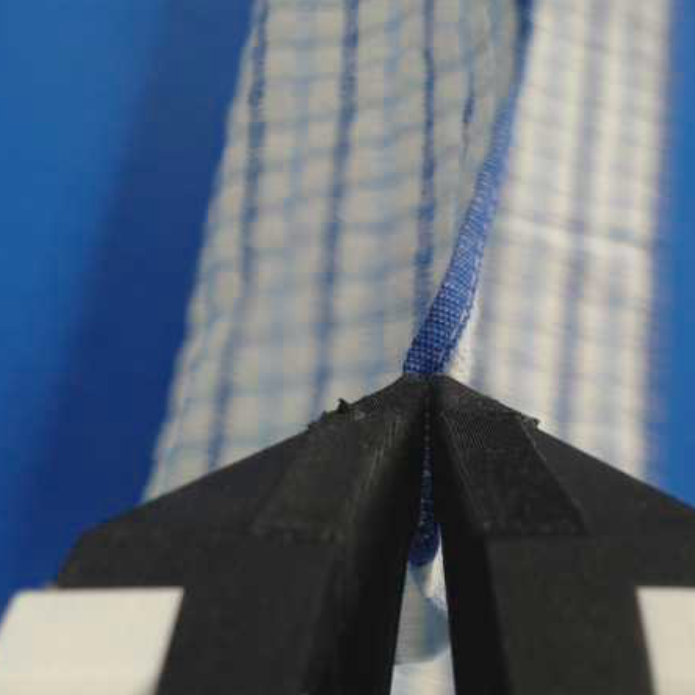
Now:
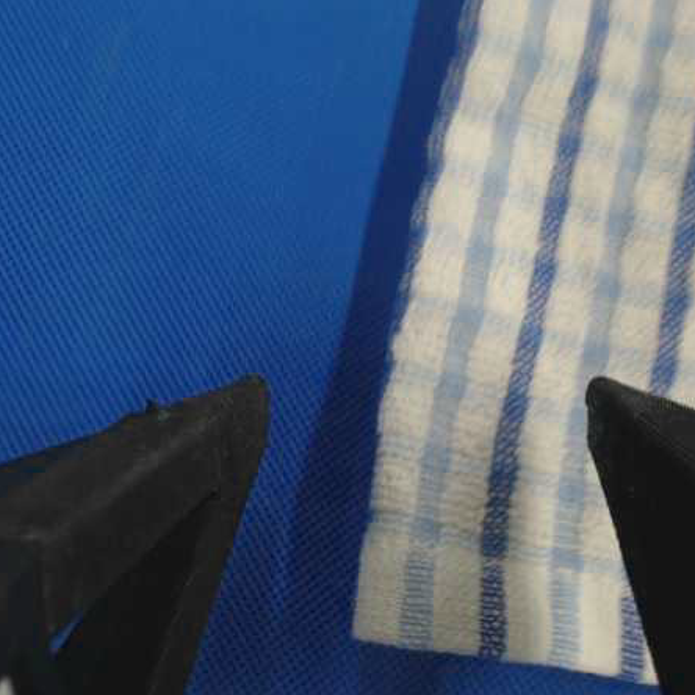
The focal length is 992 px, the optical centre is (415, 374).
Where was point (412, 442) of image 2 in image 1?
hidden
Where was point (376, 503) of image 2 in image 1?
hidden
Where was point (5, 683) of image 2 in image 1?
on the gripper
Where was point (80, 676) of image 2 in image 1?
on the gripper
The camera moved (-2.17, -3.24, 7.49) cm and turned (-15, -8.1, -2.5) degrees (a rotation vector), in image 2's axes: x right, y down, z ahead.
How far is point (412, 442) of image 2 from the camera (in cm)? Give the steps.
In image 1: hidden, so can't triangulate
Estimated depth ≈ 17.8 cm
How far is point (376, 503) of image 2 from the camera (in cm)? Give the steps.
In image 1: hidden, so can't triangulate
Estimated depth ≈ 17.7 cm
